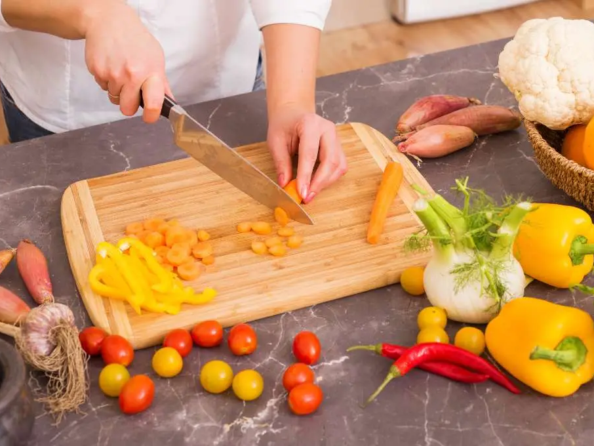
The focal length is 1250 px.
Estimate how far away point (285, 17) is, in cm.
143.8
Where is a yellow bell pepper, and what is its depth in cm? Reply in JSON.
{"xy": [545, 344], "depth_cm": 108.5}
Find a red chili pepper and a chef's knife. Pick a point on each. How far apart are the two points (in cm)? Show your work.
Red chili pepper: at (443, 356), depth ≈ 112.2 cm
Chef's knife: at (227, 162), depth ≈ 125.6 cm
Gap across the image ≈ 27.6 cm
Depth gap = 125.6 - 112.2 = 13.4 cm
Straight-line distance = √(gap across the image² + depth gap²) = √(27.6² + 13.4²) = 30.7 cm
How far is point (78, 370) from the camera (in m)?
1.102
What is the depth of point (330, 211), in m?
1.316
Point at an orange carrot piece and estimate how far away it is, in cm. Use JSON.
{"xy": [383, 200], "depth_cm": 129.8}
